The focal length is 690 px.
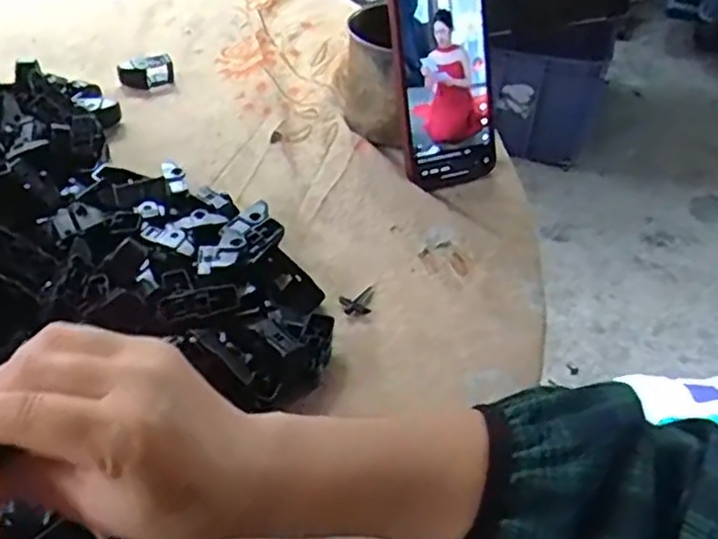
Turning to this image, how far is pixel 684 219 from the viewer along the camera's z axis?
6.299ft

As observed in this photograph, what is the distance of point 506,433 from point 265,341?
0.472ft

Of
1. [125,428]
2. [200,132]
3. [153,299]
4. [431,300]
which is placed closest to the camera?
[125,428]

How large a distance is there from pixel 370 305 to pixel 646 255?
1505mm

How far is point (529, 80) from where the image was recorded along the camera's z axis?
1924 millimetres

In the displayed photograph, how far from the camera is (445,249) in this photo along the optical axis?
0.498m

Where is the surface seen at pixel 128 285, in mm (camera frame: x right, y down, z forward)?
(-142, 10, 420)

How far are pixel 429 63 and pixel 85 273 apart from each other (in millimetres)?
296

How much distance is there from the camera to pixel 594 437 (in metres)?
0.306

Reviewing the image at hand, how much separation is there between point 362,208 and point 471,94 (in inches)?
4.93

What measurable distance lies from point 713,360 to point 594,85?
3.123 ft

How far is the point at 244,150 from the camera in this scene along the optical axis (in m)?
0.576

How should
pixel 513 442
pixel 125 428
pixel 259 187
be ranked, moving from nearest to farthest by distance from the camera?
pixel 125 428
pixel 513 442
pixel 259 187

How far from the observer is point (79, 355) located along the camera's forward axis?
241mm

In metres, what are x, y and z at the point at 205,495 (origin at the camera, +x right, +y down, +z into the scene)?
(-0.056, 0.083, 0.251)

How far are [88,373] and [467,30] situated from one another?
1.349ft

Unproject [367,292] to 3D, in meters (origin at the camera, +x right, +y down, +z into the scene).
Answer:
(0.006, 0.015, 0.466)

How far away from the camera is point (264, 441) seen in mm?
282

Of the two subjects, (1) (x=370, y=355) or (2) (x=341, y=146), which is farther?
(2) (x=341, y=146)

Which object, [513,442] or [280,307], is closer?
[513,442]

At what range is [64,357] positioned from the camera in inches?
9.43

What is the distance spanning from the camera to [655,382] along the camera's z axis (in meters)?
1.470

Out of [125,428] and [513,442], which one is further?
[513,442]
